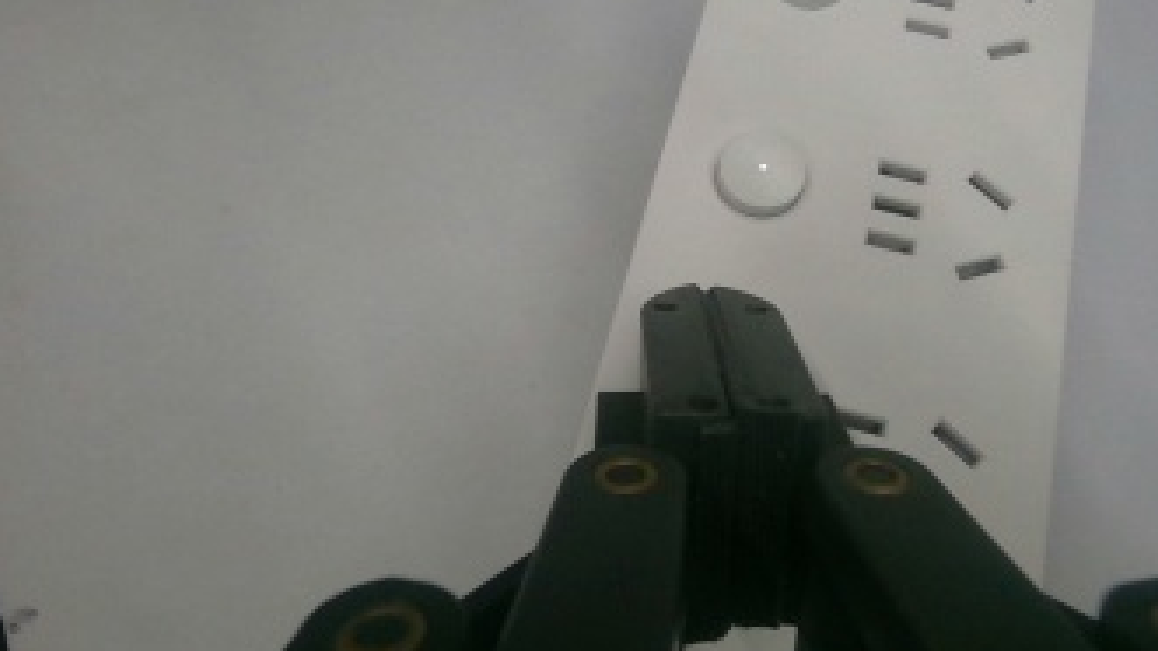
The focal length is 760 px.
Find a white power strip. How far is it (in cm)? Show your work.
Location: (862, 197)
Edges: (673, 128), (1069, 244)
Apparent size = √((1069 − 673)² + (244 − 128)²) = 413 px
Real size ≈ 6.5 cm
Distance from the camera = focal length × real size / apparent size = 760 × 6.5 / 413 = 12.0 cm
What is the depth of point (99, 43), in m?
0.166
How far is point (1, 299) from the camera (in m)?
0.147
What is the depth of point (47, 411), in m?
0.140
